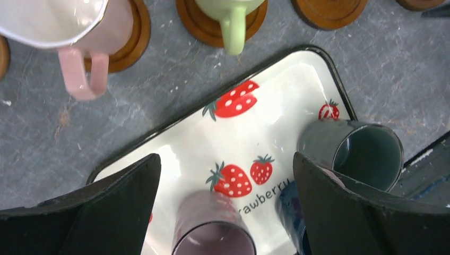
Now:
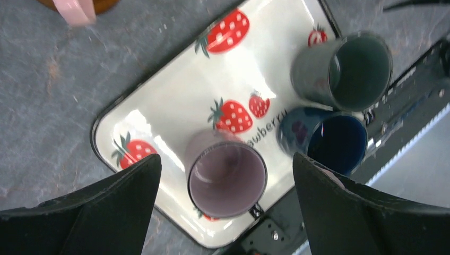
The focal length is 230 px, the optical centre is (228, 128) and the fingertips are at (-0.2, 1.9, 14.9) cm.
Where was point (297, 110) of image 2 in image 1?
[299, 182]
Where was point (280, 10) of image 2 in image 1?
[293, 82]
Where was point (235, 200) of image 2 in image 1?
out of view
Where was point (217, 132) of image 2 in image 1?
[214, 194]
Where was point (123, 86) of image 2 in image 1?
[127, 139]
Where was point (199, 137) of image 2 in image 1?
[194, 198]
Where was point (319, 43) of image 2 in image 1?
[330, 118]
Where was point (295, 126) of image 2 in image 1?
[294, 203]
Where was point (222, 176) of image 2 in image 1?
[212, 241]
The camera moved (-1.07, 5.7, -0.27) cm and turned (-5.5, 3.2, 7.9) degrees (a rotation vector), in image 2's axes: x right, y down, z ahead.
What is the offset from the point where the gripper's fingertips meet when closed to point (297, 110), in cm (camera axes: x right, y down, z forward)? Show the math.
In image 1: (299, 182)
Lens distortion: small
Corrected for the turn = (299, 182) rotated by (5.5, -3.2, -7.9) degrees = (289, 150)
Disparity in y = 150 - 110 = 40 px
Pixels from centre = 150 - 128 = 22 px
Depth = (focal length * move down - pixels from centre * move ahead) / disparity = (230 * 5.7 - 22 * (-0.27)) / 40 = (1311 - (-5.94)) / 40 = 1316.94 / 40 = 32.9 cm
Right of the camera = (x - centre x) * depth / focal length = (297 - 228) * 32.9 / 230 = 9.9 cm
Down from the camera = (y - centre y) * depth / focal length = (110 - 128) * 32.9 / 230 = -2.6 cm
From the fingertips = (right, down, depth) - fingertips = (9.9, -2.6, 32.9) - (-0.2, 1.9, 14.9) = (10.1, -4.5, 18.0) cm
Is that point where the fingertips would close? no
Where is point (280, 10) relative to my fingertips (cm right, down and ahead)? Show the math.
In image 1: (293, 82)
Lens distortion: small
Corrected for the turn = (293, 82) rotated by (5.5, -3.2, -7.9) degrees = (272, 52)
Disparity in y = 52 - 10 = 42 px
Pixels from centre = 52 - 128 = -76 px
Depth = (focal length * move down - pixels from centre * move ahead) / disparity = (230 * 5.7 - (-76) * (-0.27)) / 42 = (1311 - 20.52) / 42 = 1290.48 / 42 = 30.7 cm
Right of the camera ≈ 7.0 cm
Down from the camera ≈ -15.9 cm
From the fingertips = (right, down, depth) - fingertips = (7.0, -15.9, 30.7) - (-0.2, 1.9, 14.9) = (7.2, -17.8, 15.8) cm
Is that point where the fingertips would close? no
